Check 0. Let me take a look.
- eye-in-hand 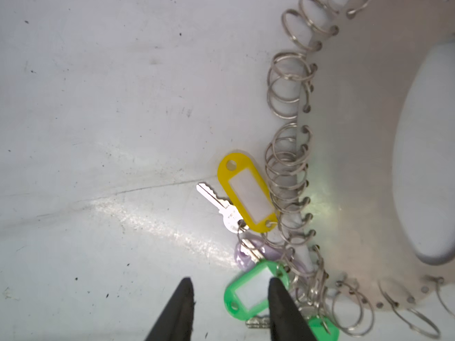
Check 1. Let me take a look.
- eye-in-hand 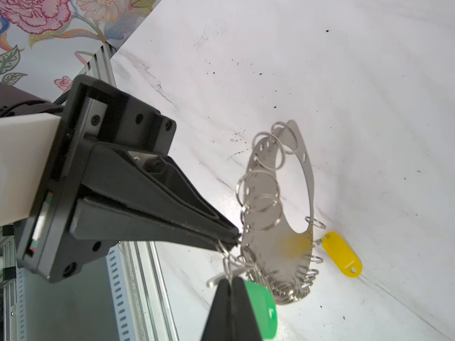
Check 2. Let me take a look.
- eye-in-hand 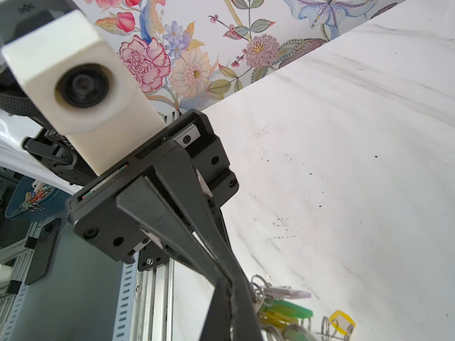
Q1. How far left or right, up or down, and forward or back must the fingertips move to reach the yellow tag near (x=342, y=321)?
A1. 14.0 cm right, then 20.1 cm down, then 10.5 cm forward

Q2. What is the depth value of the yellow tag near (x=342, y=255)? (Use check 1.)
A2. 25.6 cm

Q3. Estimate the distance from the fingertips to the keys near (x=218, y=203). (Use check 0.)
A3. 5.6 cm

